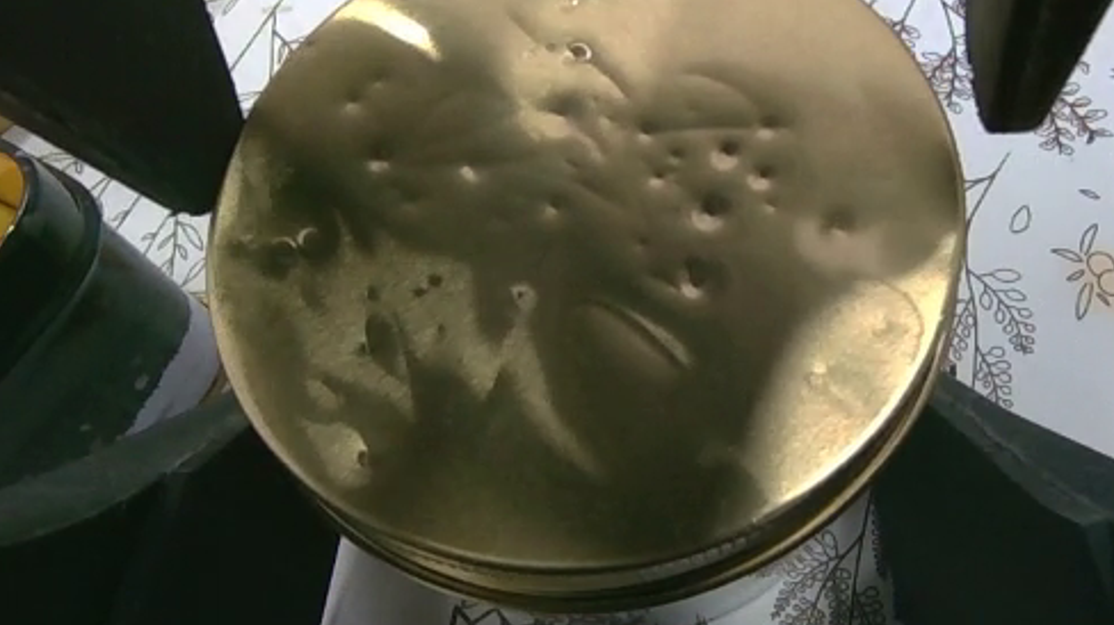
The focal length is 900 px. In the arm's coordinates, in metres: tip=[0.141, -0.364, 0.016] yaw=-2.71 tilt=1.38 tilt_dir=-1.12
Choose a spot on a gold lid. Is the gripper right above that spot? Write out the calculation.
Gold lid: at (587, 226)
Going straight down, the gripper lands at: (610, 360)
Gap right in the picture ≈ 0.002 m
Gap up in the picture ≈ -0.010 m (measured in the arm's xy plane; from this camera angle, the point appears above the landing spot)
Picture right, in the arm's axes = (cos(yaw), sin(yaw)) = (cos(-2.71), sin(-2.71)) = (-0.908, -0.418)
Picture up, in the arm's axes = (-sin(yaw), cos(yaw)) = (0.418, -0.908)
Move = gap right × picture right + gap up × picture up = 0.002 × (-0.908, -0.418) + (-0.010) × (0.418, -0.908) = (-0.006, 0.008) m
New position = tip + move = (0.141, -0.364) + (-0.006, 0.008) = (0.135, -0.356) m
Distance to move = √((-0.006)² + 0.008²) = 0.010 m
Lined up (within 0.02 m)? 0.010 < 0.02, so yes
